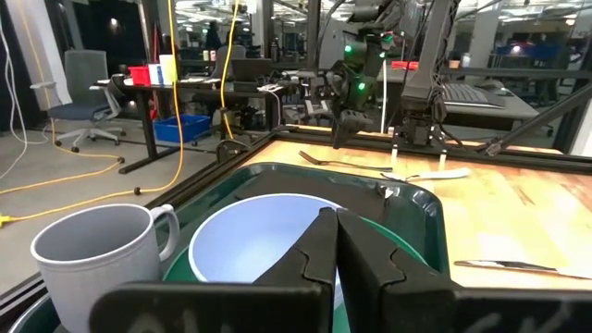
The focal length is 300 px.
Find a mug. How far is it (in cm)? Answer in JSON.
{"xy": [97, 259], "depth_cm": 21.6}
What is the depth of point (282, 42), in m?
3.437
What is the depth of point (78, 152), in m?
2.771
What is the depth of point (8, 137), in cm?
310.3
